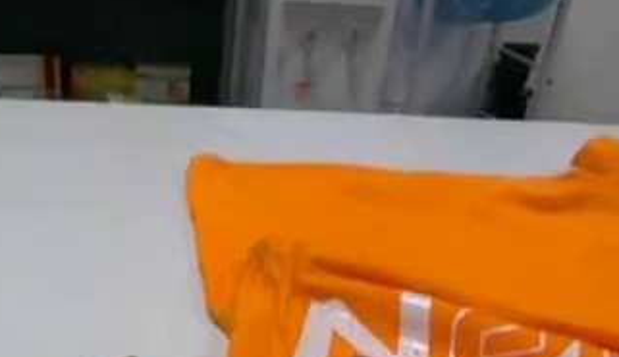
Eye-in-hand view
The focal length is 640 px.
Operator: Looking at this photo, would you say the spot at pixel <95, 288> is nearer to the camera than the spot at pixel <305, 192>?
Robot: yes
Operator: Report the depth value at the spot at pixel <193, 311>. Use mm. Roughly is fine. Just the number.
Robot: 309
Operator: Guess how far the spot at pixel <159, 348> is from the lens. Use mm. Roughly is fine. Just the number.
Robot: 278
